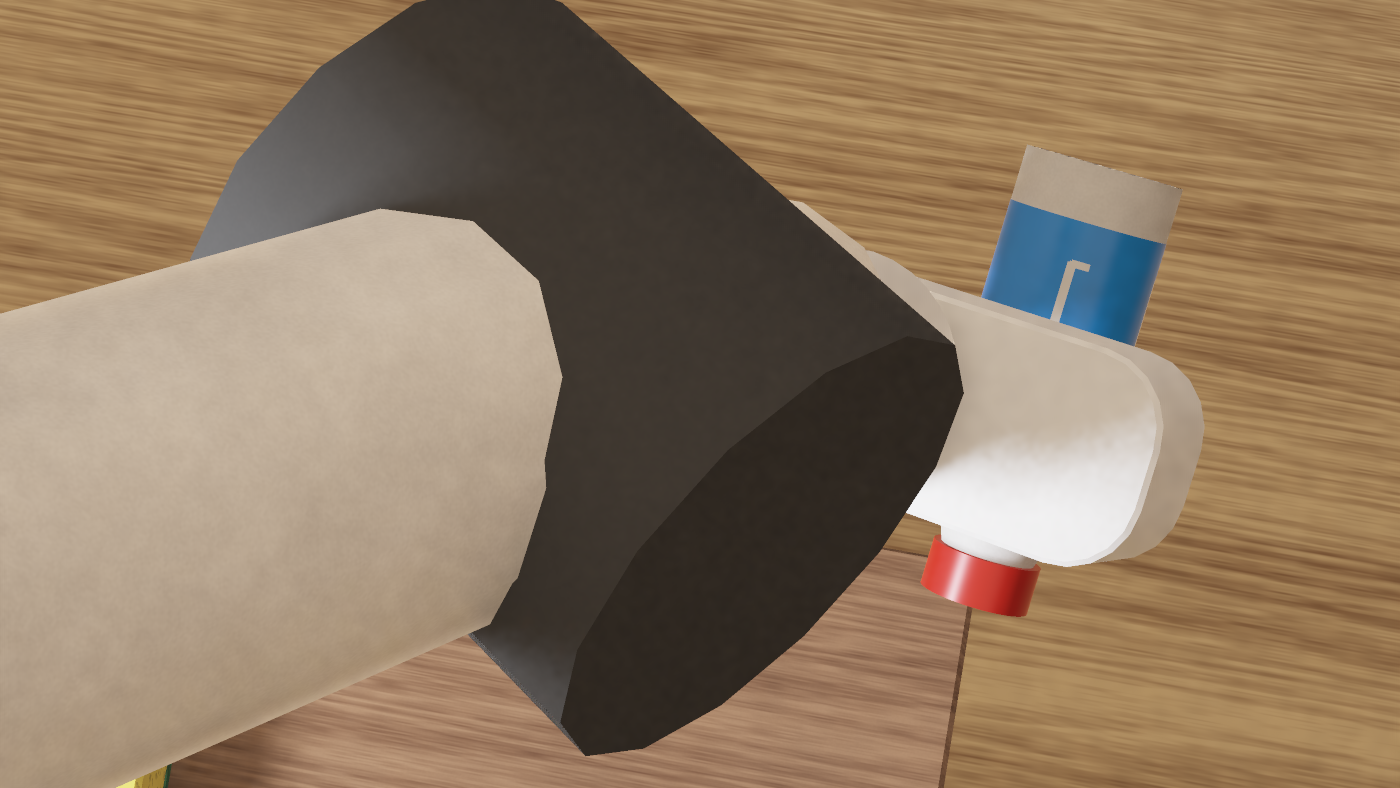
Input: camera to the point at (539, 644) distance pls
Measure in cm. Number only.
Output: 45.0
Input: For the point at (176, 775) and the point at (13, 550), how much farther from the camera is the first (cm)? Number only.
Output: 55.3
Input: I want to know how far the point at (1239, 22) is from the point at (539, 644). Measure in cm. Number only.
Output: 178.1
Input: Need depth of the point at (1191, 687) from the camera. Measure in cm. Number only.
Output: 182.4
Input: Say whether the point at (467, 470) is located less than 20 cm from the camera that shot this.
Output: No.
